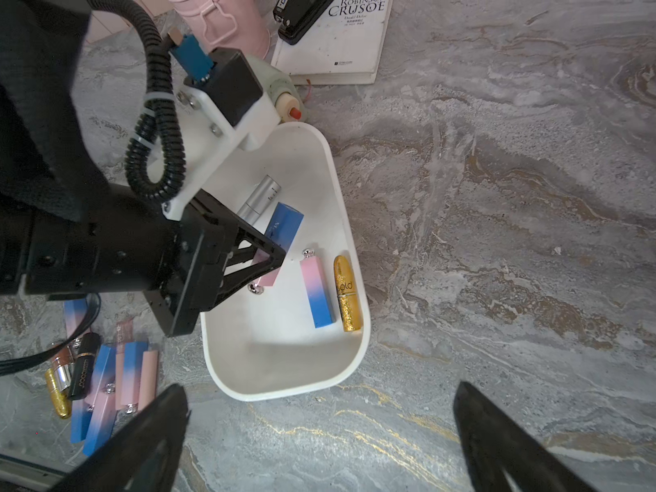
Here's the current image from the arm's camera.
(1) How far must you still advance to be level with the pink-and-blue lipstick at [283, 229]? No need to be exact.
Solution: 7 in.
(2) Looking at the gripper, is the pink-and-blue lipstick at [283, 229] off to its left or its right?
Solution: Looks like left.
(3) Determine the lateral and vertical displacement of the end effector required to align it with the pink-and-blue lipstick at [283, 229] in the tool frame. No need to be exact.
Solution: It's 2 in left and 1 in down.
